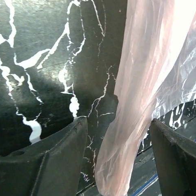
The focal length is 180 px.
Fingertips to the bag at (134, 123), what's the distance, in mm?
I estimate 15 mm.
